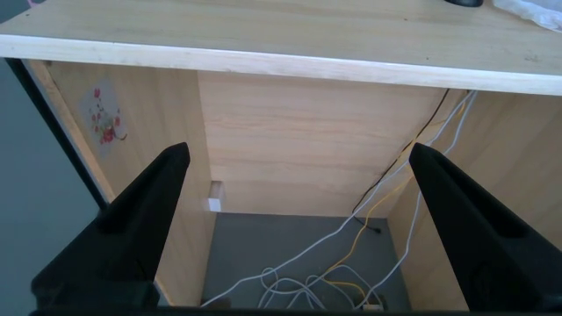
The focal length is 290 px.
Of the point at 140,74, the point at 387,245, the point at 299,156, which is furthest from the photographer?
the point at 387,245

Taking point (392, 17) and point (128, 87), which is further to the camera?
point (128, 87)

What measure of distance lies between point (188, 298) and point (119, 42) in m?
0.78

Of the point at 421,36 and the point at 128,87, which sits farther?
the point at 128,87

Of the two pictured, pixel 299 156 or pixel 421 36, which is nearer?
pixel 421 36

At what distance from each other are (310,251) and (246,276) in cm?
26.7

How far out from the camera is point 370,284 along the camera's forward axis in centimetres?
110.1

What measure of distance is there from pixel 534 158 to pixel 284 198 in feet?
2.57

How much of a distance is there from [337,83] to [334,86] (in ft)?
0.04

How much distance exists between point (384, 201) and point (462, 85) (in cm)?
99.9

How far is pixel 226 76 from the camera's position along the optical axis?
0.79m

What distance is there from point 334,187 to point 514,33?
864 millimetres

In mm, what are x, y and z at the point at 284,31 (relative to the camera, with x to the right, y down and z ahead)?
(3, -123, 264)

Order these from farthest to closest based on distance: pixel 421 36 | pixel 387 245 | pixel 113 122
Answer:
pixel 387 245 → pixel 113 122 → pixel 421 36

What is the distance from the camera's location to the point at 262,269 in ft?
3.60

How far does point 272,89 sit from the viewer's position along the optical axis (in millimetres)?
818

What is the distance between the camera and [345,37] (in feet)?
0.87

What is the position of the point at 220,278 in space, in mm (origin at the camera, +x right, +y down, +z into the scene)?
(-224, 418, 1067)

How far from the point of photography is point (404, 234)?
1.14 metres

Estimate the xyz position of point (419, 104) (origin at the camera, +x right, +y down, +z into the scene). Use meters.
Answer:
(0.411, -0.181, 0.862)

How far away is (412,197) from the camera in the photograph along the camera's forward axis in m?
1.09

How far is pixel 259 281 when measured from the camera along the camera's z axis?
107.3cm

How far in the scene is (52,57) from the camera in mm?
231
